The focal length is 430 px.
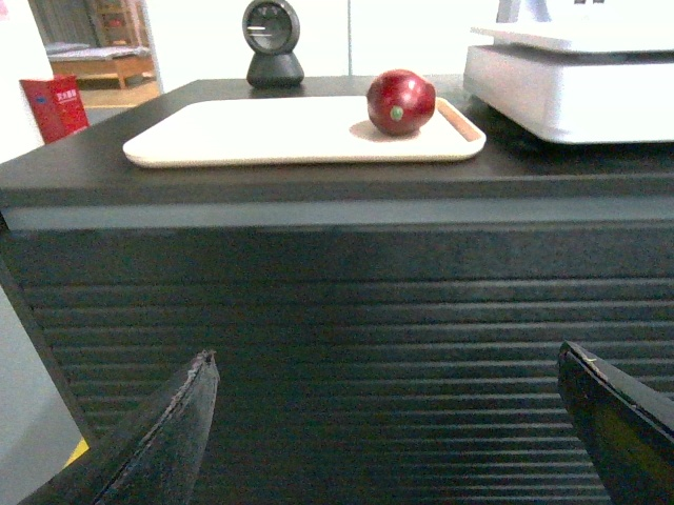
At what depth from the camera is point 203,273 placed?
1.125 ft

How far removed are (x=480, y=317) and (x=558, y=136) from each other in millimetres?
154

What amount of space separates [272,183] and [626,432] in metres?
0.274

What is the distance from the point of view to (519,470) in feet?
1.491

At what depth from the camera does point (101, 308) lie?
14.30 inches

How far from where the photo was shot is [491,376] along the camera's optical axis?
15.38 inches

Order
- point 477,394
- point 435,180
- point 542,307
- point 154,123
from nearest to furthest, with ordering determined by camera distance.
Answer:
point 435,180
point 542,307
point 477,394
point 154,123

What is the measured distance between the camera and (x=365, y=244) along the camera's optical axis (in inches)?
12.94

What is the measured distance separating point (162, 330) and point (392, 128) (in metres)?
0.271

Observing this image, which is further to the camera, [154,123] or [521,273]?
[154,123]

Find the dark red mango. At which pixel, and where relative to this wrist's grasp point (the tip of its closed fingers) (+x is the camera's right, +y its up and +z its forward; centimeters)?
(400, 102), offset (3.8, 16.1, 26.6)

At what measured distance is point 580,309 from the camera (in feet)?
1.168

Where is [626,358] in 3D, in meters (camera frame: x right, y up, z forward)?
(0.252, -0.087, 0.382)

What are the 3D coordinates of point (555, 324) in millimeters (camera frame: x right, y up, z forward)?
(179, -54, 363)

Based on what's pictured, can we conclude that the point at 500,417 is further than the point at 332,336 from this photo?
Yes

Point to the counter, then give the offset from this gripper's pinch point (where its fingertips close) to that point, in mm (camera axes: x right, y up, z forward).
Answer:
(315,188), offset (-32, 77, 214)

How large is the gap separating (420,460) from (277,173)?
329 millimetres

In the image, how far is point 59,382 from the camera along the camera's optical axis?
1.350ft

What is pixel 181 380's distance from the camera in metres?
0.085
